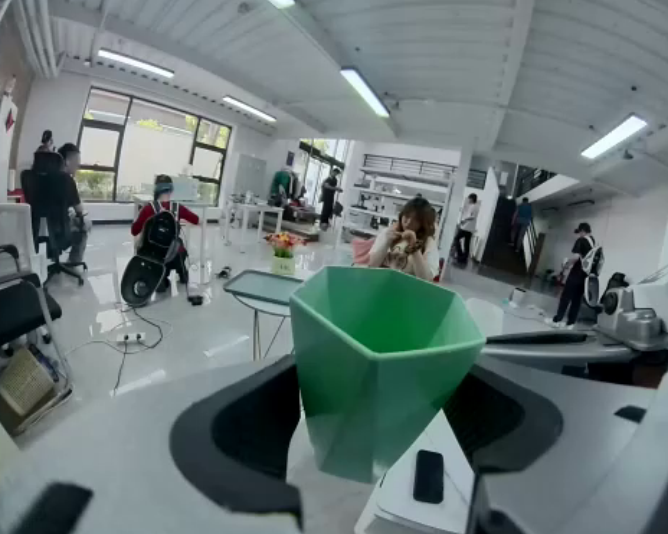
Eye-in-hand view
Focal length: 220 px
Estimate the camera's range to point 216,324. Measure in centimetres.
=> About 166.0 centimetres.
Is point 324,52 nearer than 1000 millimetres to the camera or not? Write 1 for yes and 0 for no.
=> 0
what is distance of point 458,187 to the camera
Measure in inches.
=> About 137.1 inches.
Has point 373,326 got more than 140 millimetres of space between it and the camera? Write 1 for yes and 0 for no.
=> 0
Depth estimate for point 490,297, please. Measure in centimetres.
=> About 337.7 centimetres.
